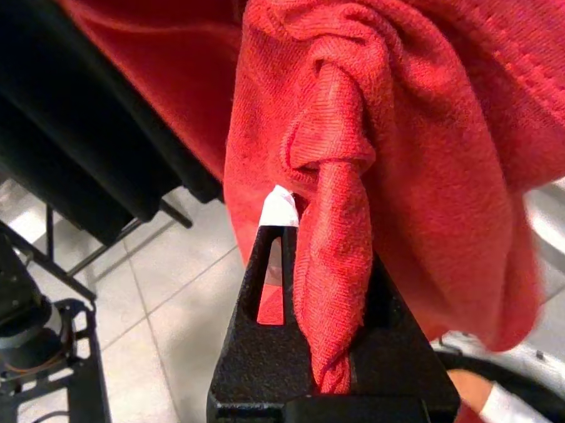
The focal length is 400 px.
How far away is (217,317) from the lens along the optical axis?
1.013 m

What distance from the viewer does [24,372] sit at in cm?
50.5

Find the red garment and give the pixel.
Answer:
(433, 147)

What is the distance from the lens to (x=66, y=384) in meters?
0.521

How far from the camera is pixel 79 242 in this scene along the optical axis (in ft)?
4.737

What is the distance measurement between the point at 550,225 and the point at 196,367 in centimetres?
79.7

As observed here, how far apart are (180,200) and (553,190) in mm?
1034

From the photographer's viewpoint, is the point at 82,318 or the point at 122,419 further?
the point at 122,419

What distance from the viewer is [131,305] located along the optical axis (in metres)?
1.168

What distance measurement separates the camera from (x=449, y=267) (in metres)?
0.150

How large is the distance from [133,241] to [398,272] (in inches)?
51.06

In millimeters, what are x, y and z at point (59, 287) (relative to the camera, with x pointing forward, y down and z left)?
(1332, 255, 749)

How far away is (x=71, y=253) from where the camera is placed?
142.2 cm

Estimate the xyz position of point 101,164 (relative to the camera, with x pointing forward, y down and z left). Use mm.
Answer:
(456, -54, 207)

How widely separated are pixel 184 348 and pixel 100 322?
1.176ft

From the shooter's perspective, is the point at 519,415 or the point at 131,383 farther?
the point at 131,383

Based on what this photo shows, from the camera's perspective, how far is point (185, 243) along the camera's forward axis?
3.961 ft

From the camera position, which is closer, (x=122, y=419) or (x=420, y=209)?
(x=420, y=209)
